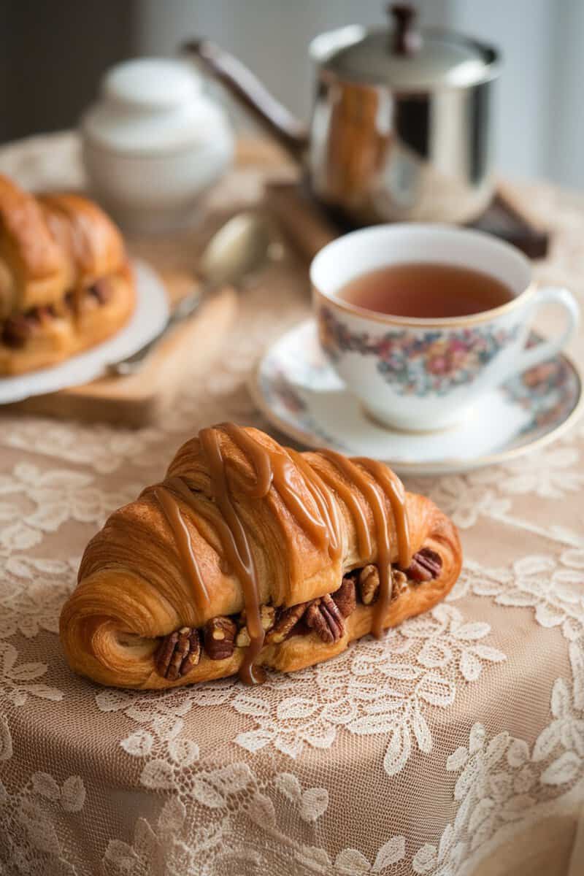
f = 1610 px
Operator: In the real world, how wide is the croissant located at column 253, row 563? Answer in centimeters. Round it.
Robot: 9 centimeters
Operator: In the real world, how wide is the floral patterned teacup located at column 428, row 347? Answer in centimeters. Round it.
Robot: 11 centimeters
Operator: In the real world, how wide is the white ceramic jar? Answer in centimeters. Round it.
Robot: 9 centimeters
Operator: Actual length of the croissant located at column 253, row 563, please. Answer in centimeters. Round it.
Robot: 14 centimeters
Operator: depth of the floral patterned teacup located at column 428, row 347
Answer in centimeters. Round it.
Robot: 68 centimeters
Operator: When you look at this picture and think about how far things are from the camera, which would you say is nearer, the white ceramic jar or the croissant located at column 253, row 563?
Robot: the croissant
